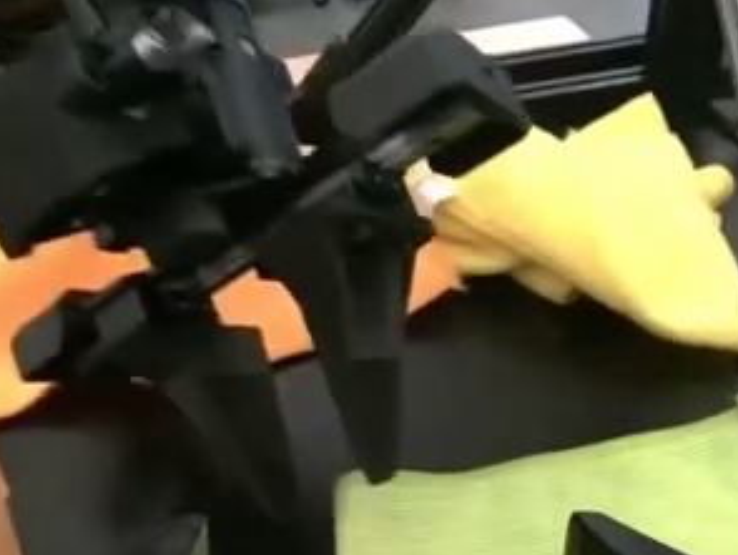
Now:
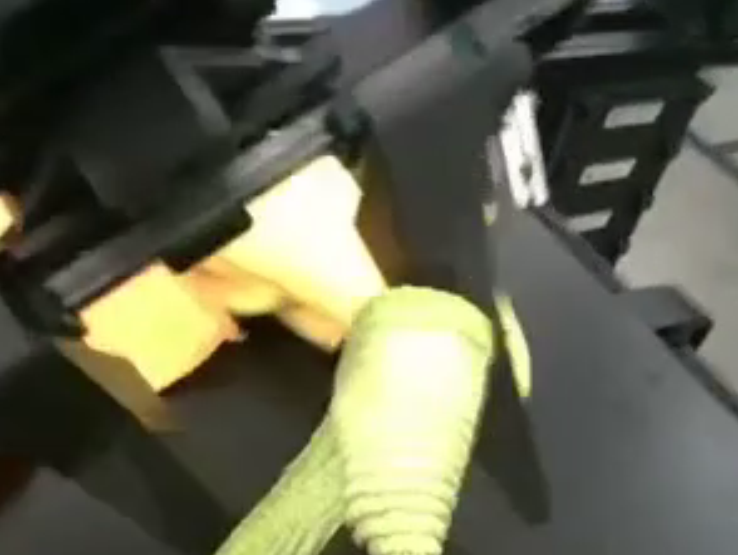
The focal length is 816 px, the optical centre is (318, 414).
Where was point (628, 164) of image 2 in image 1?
out of view
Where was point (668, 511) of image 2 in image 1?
out of view
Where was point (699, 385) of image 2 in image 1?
out of view
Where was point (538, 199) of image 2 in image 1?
out of view
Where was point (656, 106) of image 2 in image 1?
out of view
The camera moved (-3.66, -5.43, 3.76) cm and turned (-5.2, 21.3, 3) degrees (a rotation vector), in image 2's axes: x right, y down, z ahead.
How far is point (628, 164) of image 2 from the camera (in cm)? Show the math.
Same point in image 1: out of view, so can't triangulate
Depth: about 57.0 cm
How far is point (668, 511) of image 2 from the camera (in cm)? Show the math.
Same point in image 1: out of view, so can't triangulate
Depth: about 28.0 cm
